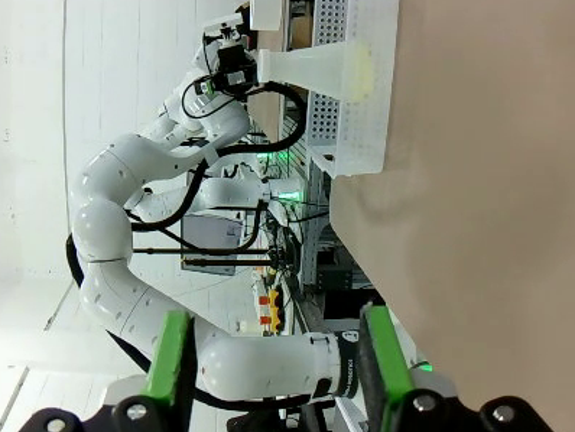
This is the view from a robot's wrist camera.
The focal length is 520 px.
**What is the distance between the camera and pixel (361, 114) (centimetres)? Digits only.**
72.0

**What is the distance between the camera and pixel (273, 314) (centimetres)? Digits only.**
206.2

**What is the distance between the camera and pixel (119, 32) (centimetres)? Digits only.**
366.6

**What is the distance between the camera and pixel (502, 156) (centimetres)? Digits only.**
44.5

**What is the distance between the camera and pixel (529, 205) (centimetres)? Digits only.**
40.4

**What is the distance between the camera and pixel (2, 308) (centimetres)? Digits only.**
366.5

